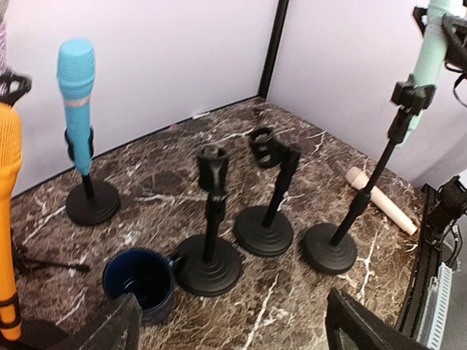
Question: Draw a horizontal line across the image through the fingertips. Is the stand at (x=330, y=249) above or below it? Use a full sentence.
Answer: The stand at (x=330, y=249) appears above the fingertips in the image.

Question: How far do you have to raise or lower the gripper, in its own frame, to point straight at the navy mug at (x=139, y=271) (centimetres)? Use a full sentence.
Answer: The TCP, moving up or down in gripper coordinates to center on the navy mug at (x=139, y=271), needs to go 16.3 cm down.

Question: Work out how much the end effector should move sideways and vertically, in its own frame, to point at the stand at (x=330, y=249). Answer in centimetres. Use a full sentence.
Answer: To center the stand at (x=330, y=249) on the tool axis, the gripper moves 18.1 cm to the right and 20.1 cm down.

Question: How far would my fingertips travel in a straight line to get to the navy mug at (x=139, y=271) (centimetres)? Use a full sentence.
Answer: Right now, the navy mug at (x=139, y=271) is 26.9 cm from the gripper tips.

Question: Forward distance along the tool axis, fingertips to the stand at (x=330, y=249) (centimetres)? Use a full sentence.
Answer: For the fingertips to be even with the stand at (x=330, y=249), the arm must advance 26.1 cm.

